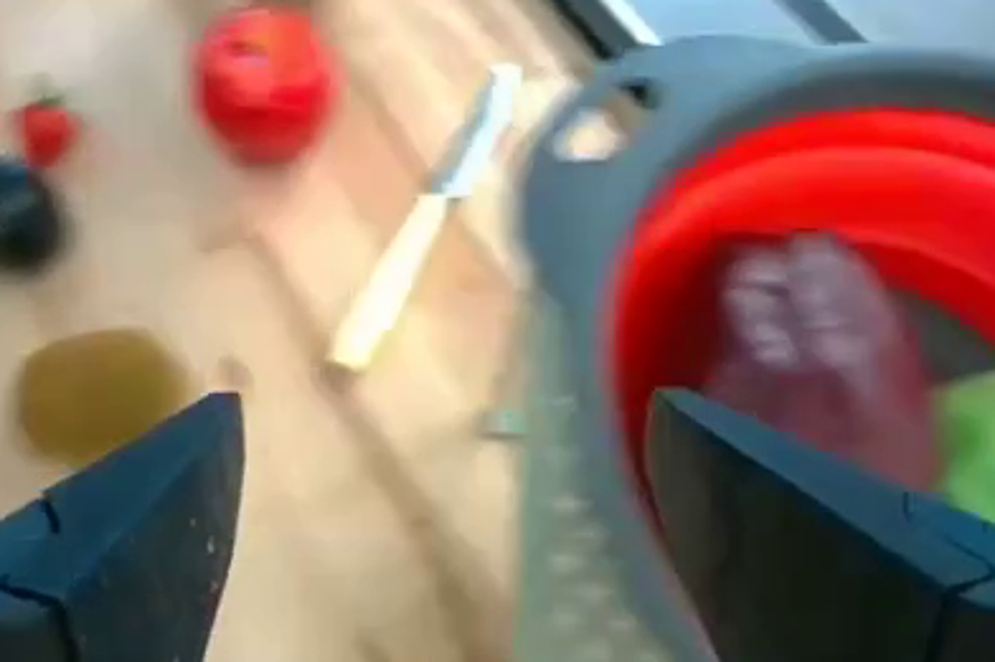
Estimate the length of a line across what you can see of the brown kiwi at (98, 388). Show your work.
Actual size ≈ 6.8 cm
Endpoints: (21, 427), (169, 354)
Size in the image = sqrt((169 - 21)^2 + (427 - 354)^2) = 165 px
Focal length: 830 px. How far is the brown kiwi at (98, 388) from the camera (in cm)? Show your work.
Depth = focal length * actual size / size in the image = 830 * 6.8 / 165 = 34.2 cm
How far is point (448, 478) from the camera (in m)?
0.383
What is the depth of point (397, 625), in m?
0.353
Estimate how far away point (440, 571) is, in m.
0.363
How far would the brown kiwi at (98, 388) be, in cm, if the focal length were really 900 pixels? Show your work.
Depth = focal length * actual size / size in the image = 900 * 6.8 / 165 = 37.1 cm
